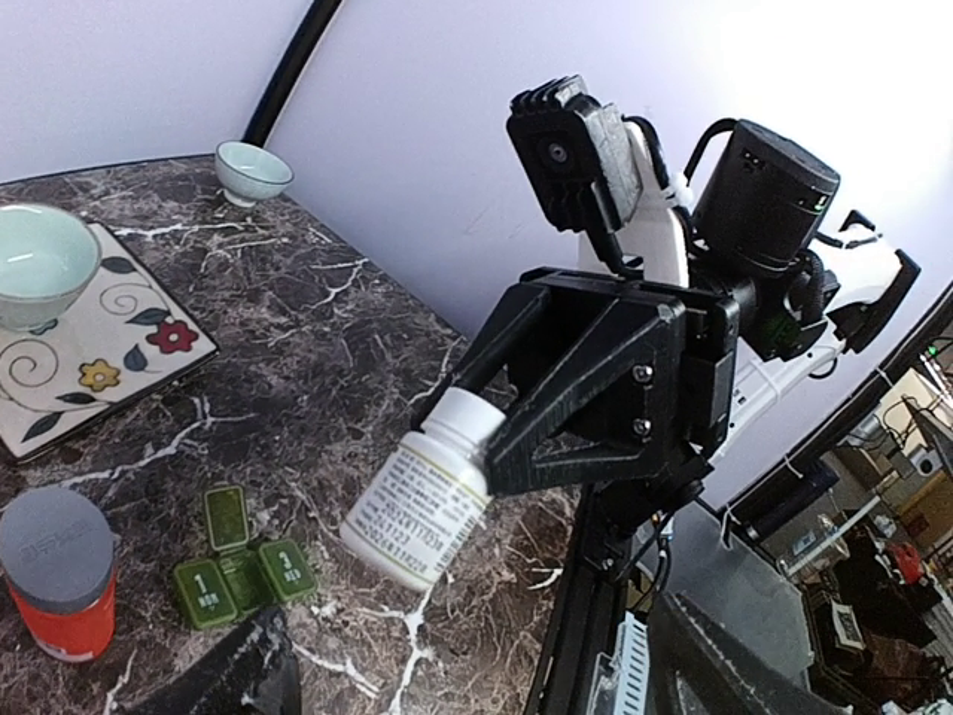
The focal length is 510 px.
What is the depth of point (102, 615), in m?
0.17
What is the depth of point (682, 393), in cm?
17.5
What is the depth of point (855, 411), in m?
0.61
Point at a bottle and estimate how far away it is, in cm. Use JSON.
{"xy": [408, 525], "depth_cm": 13.2}
